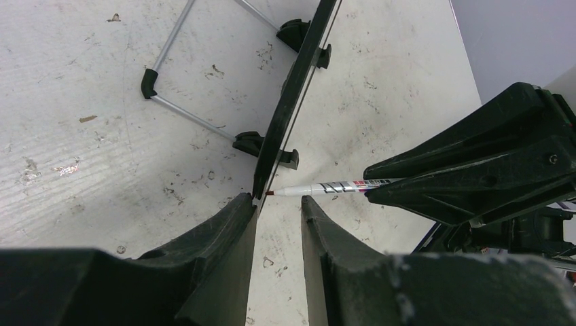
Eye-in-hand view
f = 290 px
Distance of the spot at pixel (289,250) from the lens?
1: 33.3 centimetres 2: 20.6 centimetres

1: 33.3 centimetres

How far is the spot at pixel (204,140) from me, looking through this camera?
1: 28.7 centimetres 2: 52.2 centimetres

1: 28.7 centimetres

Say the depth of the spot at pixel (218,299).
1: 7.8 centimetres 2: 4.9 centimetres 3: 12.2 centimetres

1: 7.8 centimetres

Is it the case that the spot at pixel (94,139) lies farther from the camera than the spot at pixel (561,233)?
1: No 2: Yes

1: No

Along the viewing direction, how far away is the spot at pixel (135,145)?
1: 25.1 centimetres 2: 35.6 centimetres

1: 25.1 centimetres

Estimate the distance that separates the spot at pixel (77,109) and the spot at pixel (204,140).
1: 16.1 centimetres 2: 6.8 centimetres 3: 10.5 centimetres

3: 10.5 centimetres

